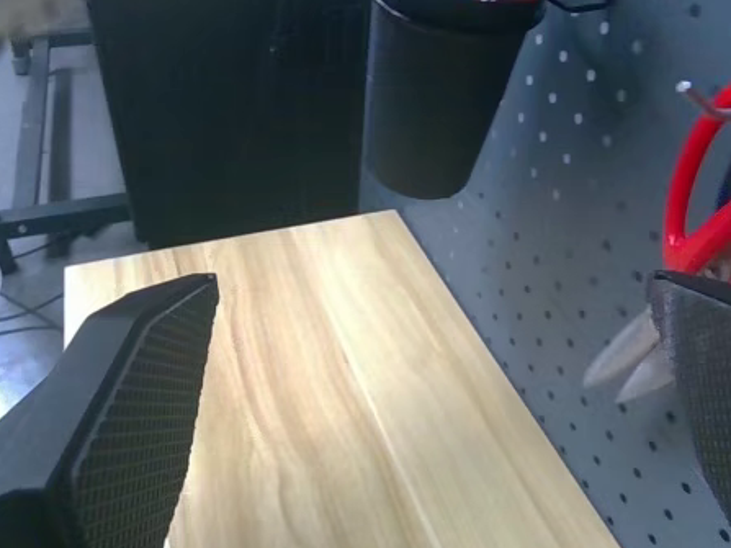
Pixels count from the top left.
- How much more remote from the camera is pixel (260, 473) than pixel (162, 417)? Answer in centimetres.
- Around 30.8cm
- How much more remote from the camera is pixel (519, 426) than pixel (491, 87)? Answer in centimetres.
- Around 12.4cm
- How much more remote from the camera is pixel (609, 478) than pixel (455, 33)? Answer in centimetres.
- Around 8.9cm
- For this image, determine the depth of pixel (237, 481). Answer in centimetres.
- Around 38.4cm
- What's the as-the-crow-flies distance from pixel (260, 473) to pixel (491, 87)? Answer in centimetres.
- Around 25.5cm
